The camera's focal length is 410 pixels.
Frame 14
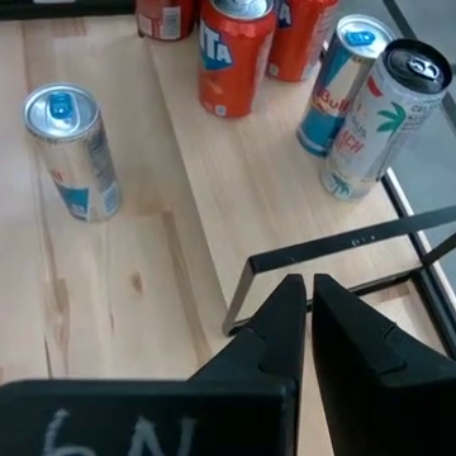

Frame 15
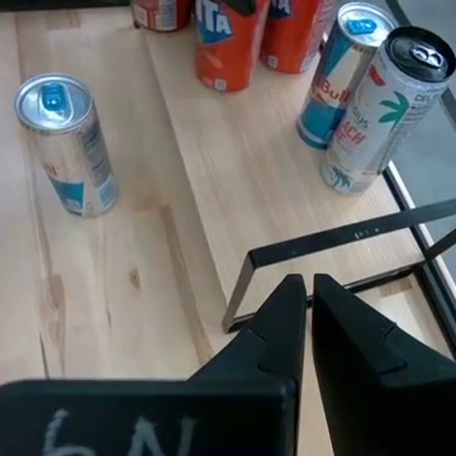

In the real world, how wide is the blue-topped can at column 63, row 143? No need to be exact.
Probably around 54 mm.

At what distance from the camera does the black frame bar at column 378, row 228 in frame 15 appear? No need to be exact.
That's 241 mm.

